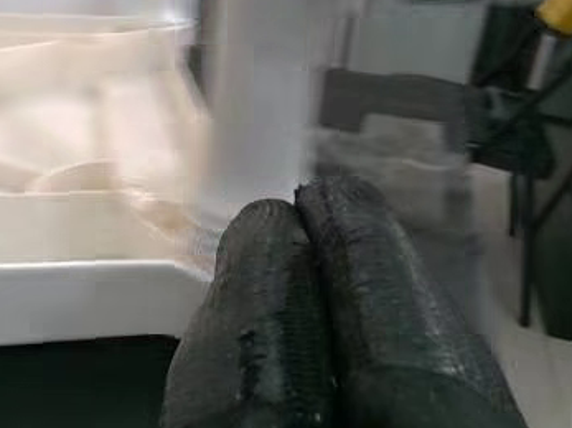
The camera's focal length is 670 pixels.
Find the depth of the spot at 302,321. Report lengths in m. No need to be exact. Number only.
Answer:
0.07
Find which of the spot at 340,229 and the spot at 173,239 lies farther from the camera.
Answer:
spot at 173,239
From where this photo was taken, how far away is the spot at 467,362, in m? No need to be exact. Number only.
Answer:
0.06
how far away is the spot at 173,239 from the spot at 269,267
Report lengths in m. No need to be exact. Number only.
Answer:
0.16
What distance is there between the spot at 340,229 and the spot at 183,422, in m? No need to be exact. Number only.
Answer:
0.03
Estimate the distance from the camera to the spot at 183,422. Report lengths in m. No need to be exact. Number only.
Answer:
0.06
Camera-to-spot at 434,318 range, in m? No need to be exact. Number only.
Answer:
0.07
Give the depth of the spot at 269,267 relative to the camera. Report lengths in m. No need to be exact. Number only.
Answer:
0.07
